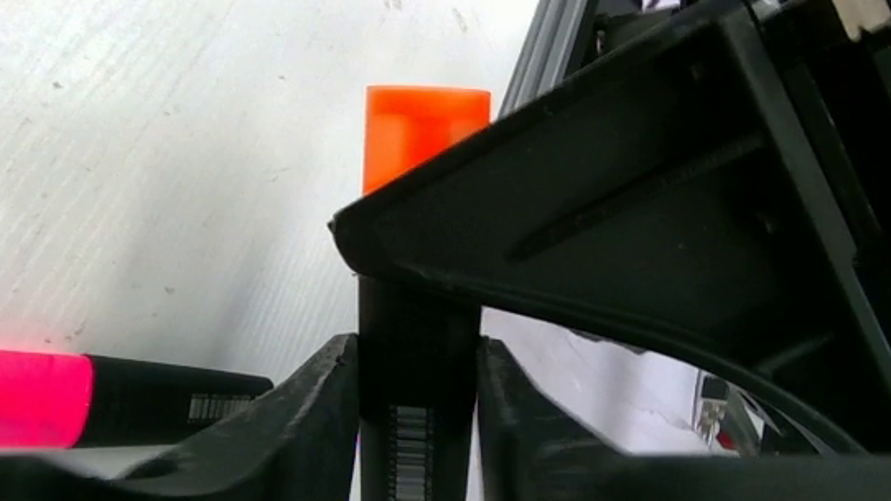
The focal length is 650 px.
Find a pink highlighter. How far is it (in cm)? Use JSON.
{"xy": [2, 397], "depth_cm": 16.6}
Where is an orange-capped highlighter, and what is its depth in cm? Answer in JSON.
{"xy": [419, 338], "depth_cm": 13.4}
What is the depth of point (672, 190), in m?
0.117
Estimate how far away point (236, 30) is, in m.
0.236
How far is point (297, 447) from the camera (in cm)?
8.5
